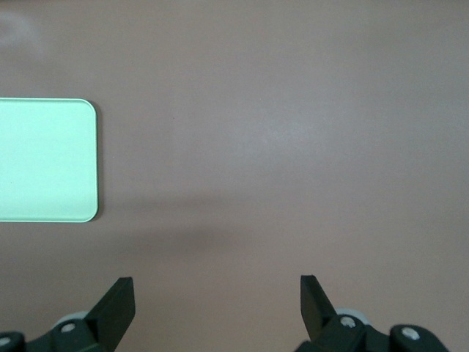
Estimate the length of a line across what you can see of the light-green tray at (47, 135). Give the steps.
True size ≈ 26.5 cm
Opposite edges: (49, 99), (49, 221)
Size in pixels = 221 - 99 = 122 px
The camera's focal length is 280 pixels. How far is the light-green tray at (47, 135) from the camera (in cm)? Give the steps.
Distance from the camera = focal length × true size / size in pixels = 280 × 26.5 / 122 = 60.8 cm
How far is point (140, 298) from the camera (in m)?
0.630
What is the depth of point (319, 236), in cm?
62.4
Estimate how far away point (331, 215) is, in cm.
62.2
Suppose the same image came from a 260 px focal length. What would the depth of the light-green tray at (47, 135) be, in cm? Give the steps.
Distance from the camera = focal length × true size / size in pixels = 260 × 26.5 / 122 = 56.5 cm
